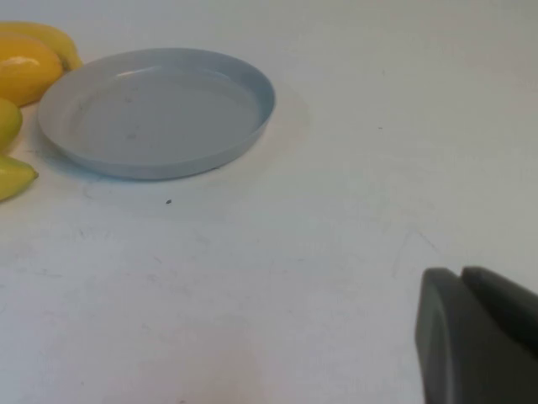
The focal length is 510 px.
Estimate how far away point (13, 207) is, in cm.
35.4
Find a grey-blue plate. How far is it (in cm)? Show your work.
Location: (160, 108)
Endpoints: (36, 114), (271, 114)
Size in the image = 271 - 36 = 235 px
Real size: about 18.8 cm
Distance from the camera = focal length * real size / size in the image = 510 * 18.8 / 235 = 40.8 cm
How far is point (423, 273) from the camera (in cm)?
31.4
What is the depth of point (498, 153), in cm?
41.2
